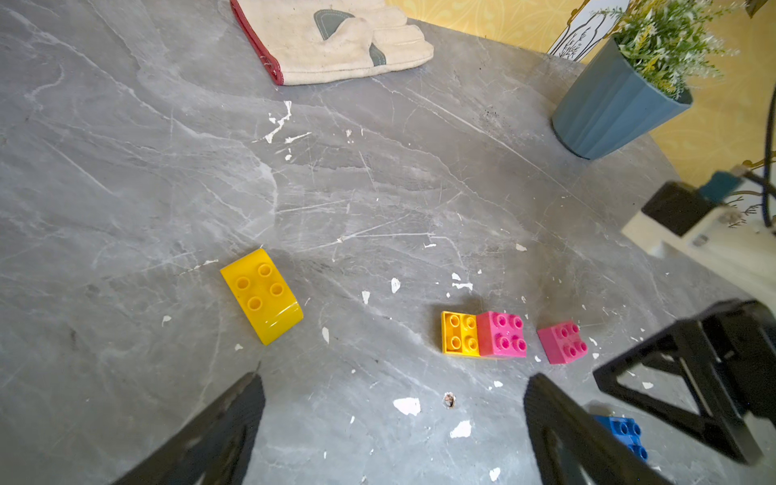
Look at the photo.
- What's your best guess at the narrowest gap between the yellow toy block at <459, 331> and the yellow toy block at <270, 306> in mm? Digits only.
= 115
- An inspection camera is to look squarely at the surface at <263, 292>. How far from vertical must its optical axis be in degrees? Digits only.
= 6
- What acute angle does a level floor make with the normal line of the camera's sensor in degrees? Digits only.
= 59
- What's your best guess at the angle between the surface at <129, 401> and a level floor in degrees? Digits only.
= 0
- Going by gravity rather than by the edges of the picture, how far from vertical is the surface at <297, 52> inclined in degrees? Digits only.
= 84
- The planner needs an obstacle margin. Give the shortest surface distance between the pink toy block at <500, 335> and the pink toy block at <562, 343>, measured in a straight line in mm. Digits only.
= 54
